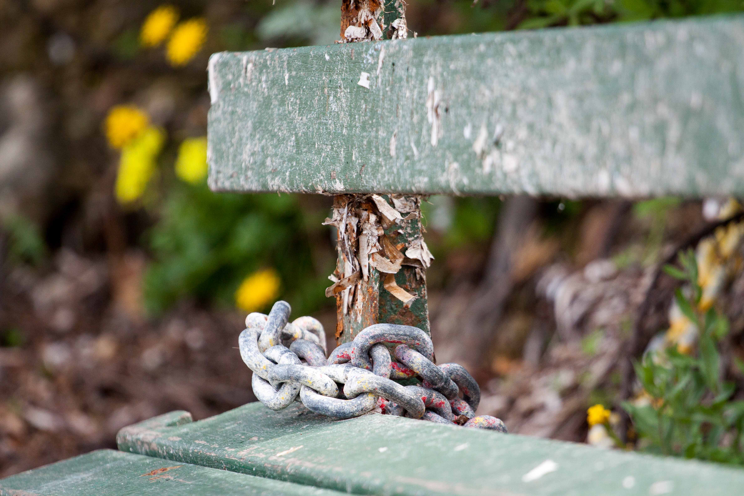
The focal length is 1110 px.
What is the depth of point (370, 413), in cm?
55.1
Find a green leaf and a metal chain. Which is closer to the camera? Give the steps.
Green leaf: at (710, 362), depth ≈ 73.9 cm
Metal chain: at (356, 372), depth ≈ 54.5 cm
Depths: 54.5 < 73.9
Closer to the camera: metal chain
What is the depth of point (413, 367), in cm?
55.8
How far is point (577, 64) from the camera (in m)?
0.468
